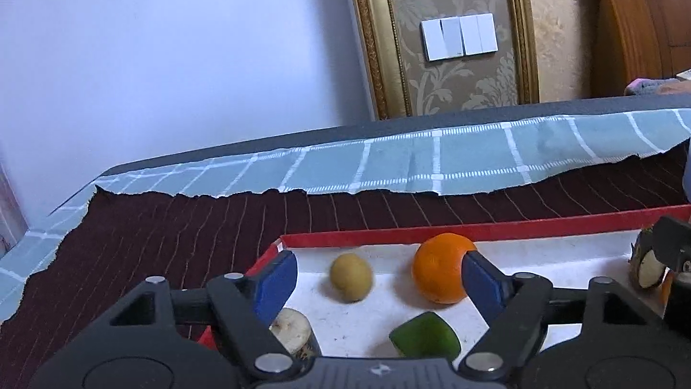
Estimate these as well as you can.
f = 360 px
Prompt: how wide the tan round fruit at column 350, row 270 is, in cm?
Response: Something like 3 cm.

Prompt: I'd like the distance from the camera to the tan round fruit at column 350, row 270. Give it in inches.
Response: About 9 in from the camera.

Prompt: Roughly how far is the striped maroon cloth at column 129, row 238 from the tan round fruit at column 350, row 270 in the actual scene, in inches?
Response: Looks like 12 in.

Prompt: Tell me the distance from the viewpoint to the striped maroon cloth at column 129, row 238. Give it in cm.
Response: About 35 cm.

